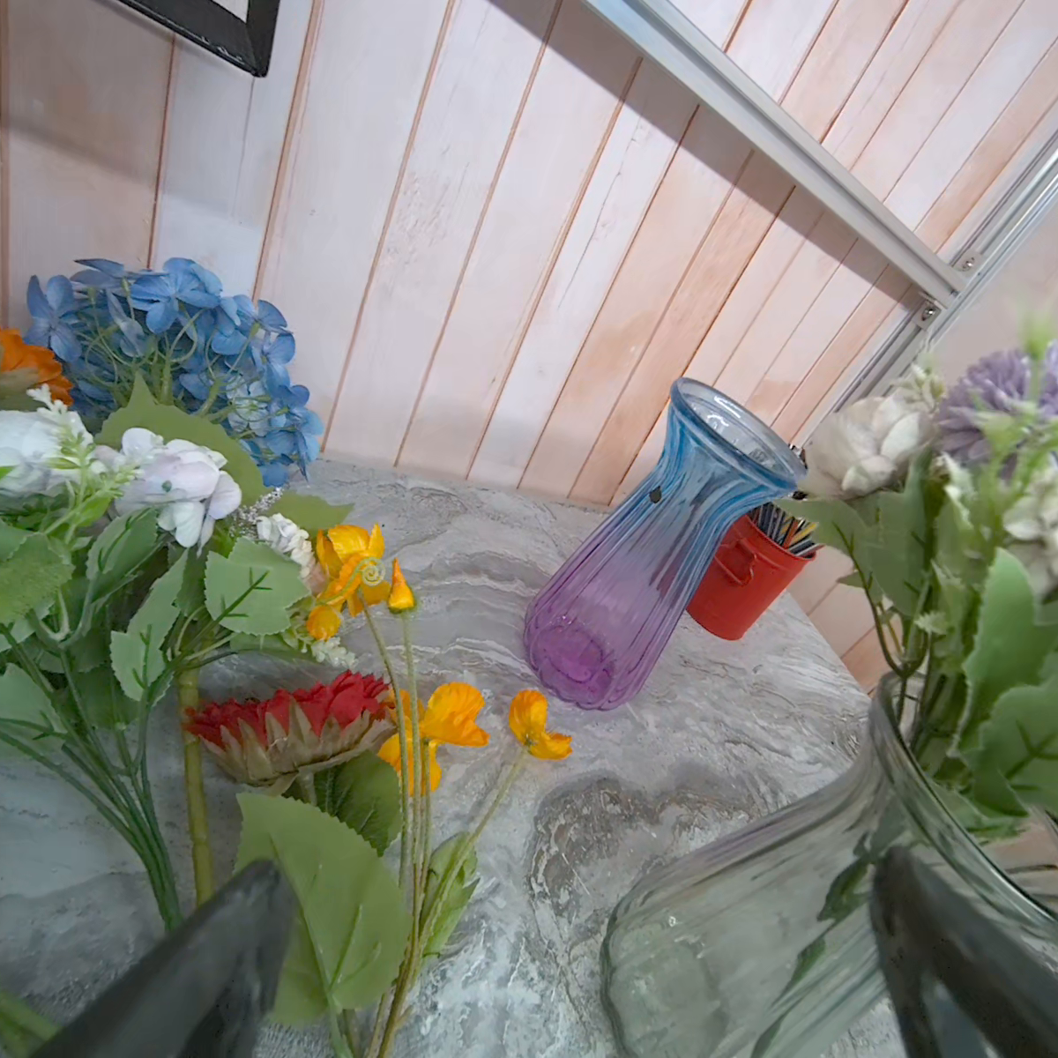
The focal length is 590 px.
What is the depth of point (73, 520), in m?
0.228
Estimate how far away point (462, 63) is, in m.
0.411
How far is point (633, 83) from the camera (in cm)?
46.2
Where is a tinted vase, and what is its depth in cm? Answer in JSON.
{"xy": [627, 567], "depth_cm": 39.6}
